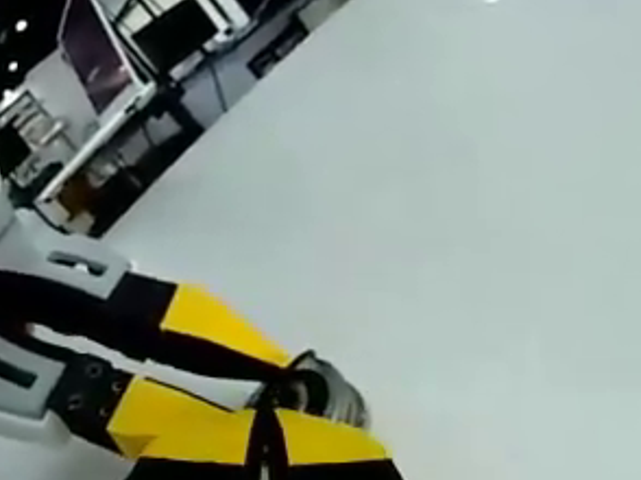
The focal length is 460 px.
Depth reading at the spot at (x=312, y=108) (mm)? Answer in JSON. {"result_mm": 453}
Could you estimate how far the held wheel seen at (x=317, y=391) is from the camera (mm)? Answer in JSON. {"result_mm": 141}
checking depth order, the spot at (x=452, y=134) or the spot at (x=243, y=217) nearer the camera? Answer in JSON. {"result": "spot at (x=452, y=134)"}
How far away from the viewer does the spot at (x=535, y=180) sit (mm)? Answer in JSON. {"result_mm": 185}
